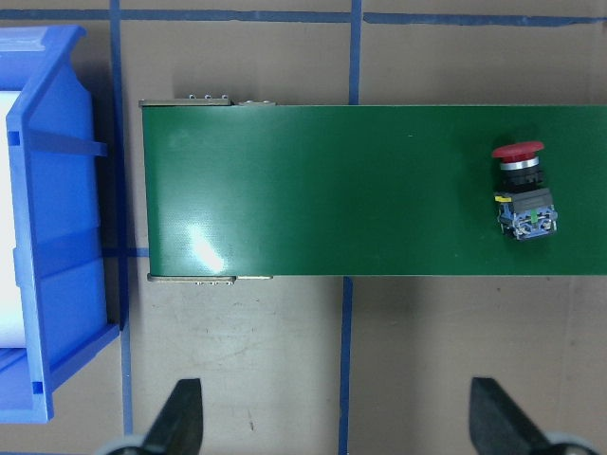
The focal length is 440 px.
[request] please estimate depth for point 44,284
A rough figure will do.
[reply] roughly 14 in
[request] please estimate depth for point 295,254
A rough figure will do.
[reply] roughly 16 in
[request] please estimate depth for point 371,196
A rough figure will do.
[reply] roughly 15 in
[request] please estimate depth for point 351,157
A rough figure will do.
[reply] roughly 15 in
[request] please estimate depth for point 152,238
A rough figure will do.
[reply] roughly 16 in
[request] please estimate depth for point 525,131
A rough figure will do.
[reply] roughly 15 in
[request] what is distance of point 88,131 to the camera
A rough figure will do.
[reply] roughly 17 in
